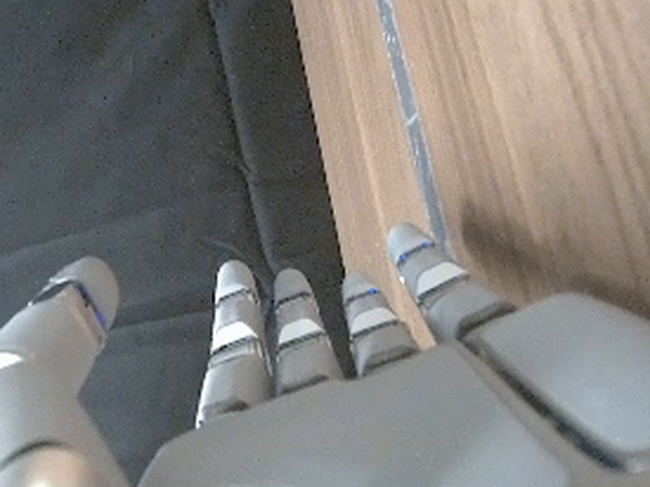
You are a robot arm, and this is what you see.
(1) Camera-wise, the surface at (x=400, y=74) or the surface at (x=393, y=190), which is closer?
Solution: the surface at (x=400, y=74)
(2) What's the depth of the surface at (x=46, y=81) in this frame?
Solution: around 20.9 inches
(3) Estimate the camera's range to the surface at (x=69, y=161).
Solution: around 19.8 inches
(4) Now find how far the surface at (x=46, y=81) is from the surface at (x=91, y=117).
Solution: around 2.8 inches
(5) In three-dimensional space, how far apart are the surface at (x=157, y=10) and the surface at (x=393, y=190)?
Solution: around 15.7 inches
(6) What distance separates the surface at (x=53, y=53) from the camera?
Solution: around 21.3 inches
(7) how far away is the surface at (x=157, y=10) from the camera in this shot
Solution: around 22.1 inches
(8) Less than 10 inches from the camera: is that where the surface at (x=91, y=117) is? Reply YES or NO.
Solution: NO
